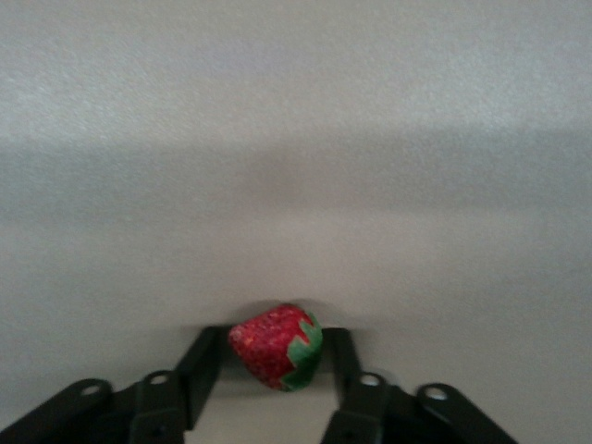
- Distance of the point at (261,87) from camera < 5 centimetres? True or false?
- False
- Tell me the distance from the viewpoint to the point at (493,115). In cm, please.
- Approximately 12.9 centimetres
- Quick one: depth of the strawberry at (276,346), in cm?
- Approximately 13.0 centimetres
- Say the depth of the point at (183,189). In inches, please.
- Approximately 5.3 inches
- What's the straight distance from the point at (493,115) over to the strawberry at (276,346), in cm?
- Approximately 11.5 centimetres
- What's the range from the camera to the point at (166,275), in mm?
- Approximately 143 millimetres
